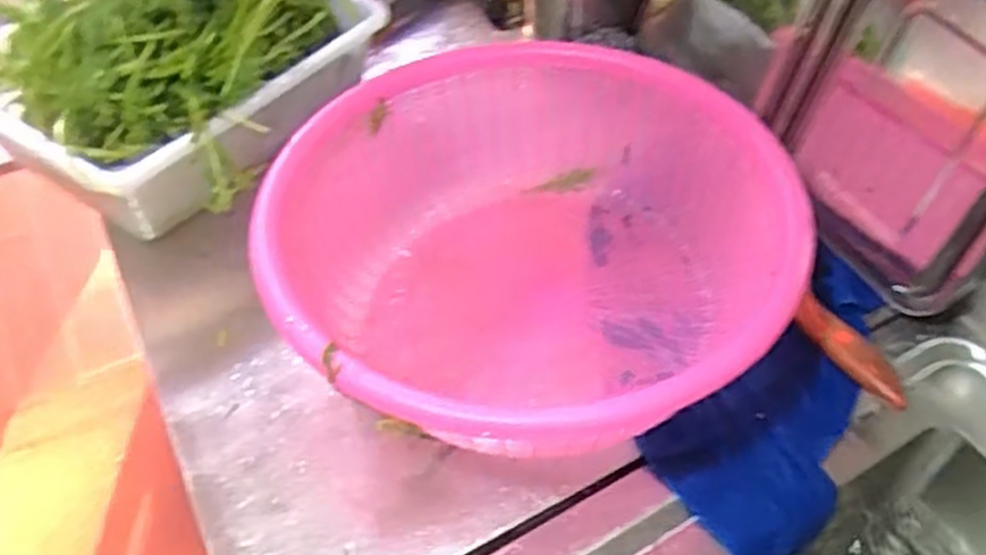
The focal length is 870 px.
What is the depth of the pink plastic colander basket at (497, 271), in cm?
62.1
